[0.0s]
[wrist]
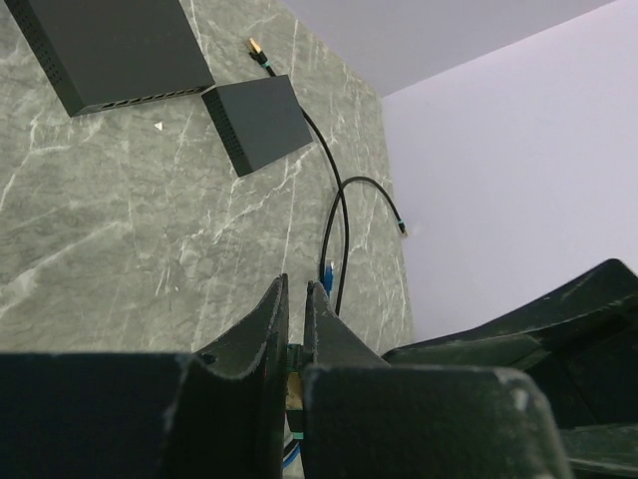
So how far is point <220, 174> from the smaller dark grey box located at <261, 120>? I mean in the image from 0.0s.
~9.2 cm
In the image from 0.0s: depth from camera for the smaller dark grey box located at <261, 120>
~47.6 cm
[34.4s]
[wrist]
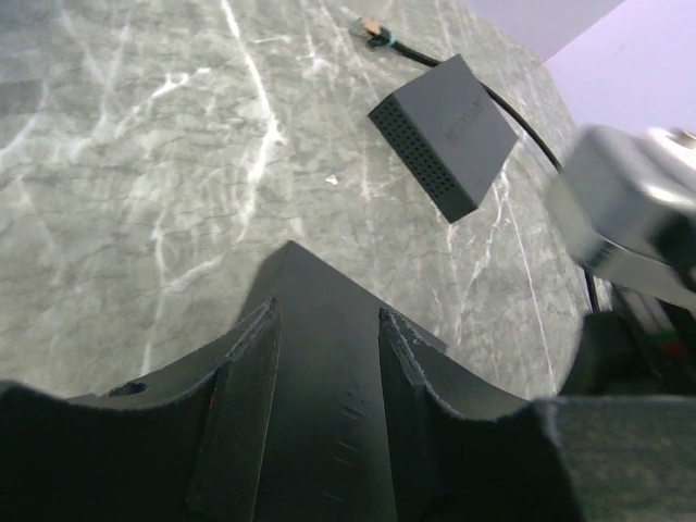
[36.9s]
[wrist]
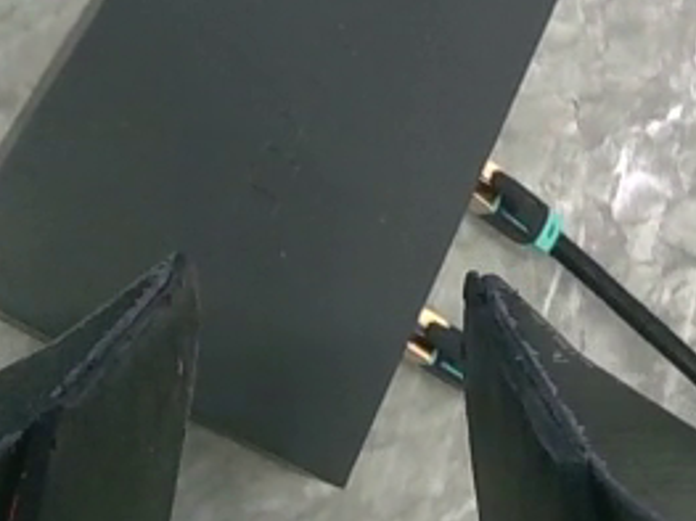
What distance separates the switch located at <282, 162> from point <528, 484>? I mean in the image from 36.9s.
~14.6 cm
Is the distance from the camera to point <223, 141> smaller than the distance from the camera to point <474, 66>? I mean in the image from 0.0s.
yep
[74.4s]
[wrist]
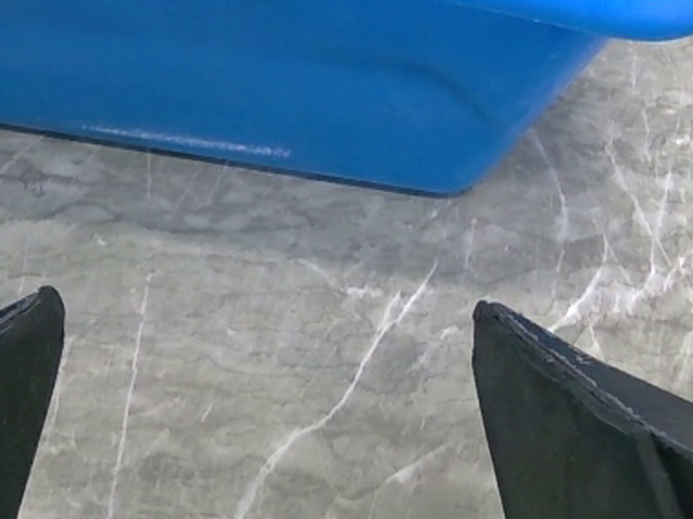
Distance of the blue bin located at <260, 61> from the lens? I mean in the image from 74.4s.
~22.2 cm
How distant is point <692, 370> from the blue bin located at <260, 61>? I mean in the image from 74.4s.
~19.6 cm
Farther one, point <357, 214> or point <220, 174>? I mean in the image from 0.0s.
point <357, 214>
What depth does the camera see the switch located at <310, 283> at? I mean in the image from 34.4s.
~18.1 cm
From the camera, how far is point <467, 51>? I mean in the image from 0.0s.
~81.0 cm
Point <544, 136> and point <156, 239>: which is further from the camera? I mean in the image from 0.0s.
point <544, 136>
